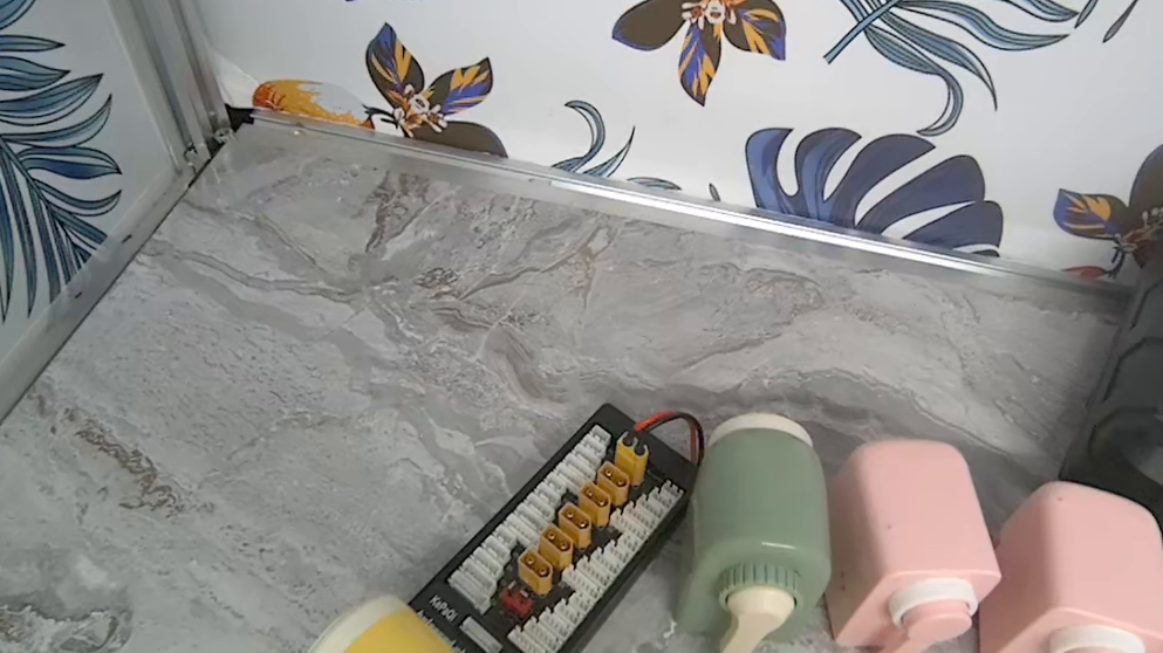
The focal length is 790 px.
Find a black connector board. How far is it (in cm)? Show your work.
Location: (513, 626)
Edges: (508, 503), (614, 606)
Apparent size = sqrt((614 - 508)^2 + (606 - 503)^2) = 148 px
Actual size ≈ 6.8 cm
Distance = focal length * actual size / apparent size = 790 * 6.8 / 148 = 36.3 cm
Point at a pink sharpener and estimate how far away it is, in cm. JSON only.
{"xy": [911, 548], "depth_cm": 32.2}
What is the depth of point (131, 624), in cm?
33.5
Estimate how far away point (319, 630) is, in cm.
34.4
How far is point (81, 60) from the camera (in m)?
0.468
